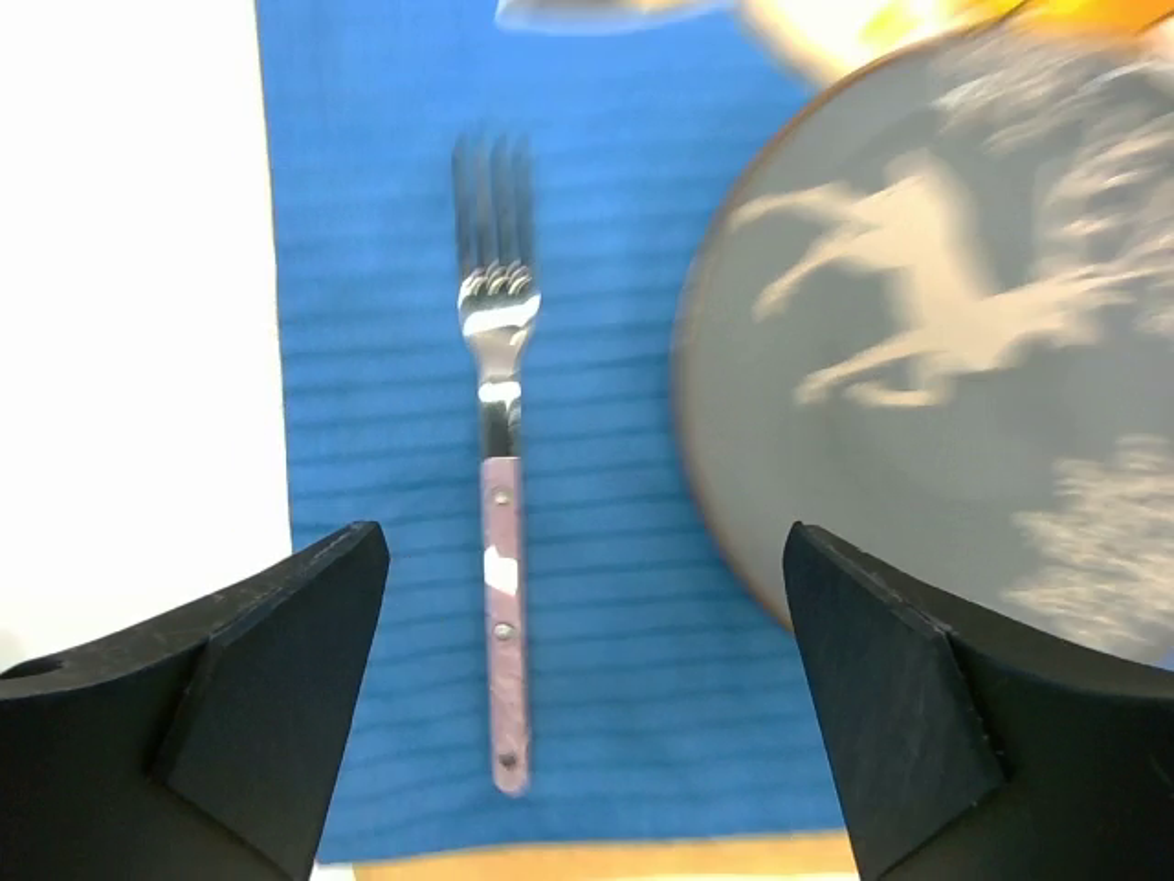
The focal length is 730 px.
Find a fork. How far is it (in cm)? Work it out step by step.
Position in the image: (499, 298)
Opposite edges: (494, 143), (514, 794)
Span in pixels = √((514 − 494)² + (794 − 143)²) = 651 px
Physical span ≈ 22.8 cm
Distance from the camera = focal length × physical span ÷ span in pixels = 730 × 22.8 ÷ 651 = 25.6 cm
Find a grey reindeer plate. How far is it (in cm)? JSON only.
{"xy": [927, 322], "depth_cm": 25.2}
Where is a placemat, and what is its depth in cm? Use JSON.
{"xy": [674, 720], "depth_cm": 25.7}
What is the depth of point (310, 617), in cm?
11.1
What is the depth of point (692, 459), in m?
0.242
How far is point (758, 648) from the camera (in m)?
0.257
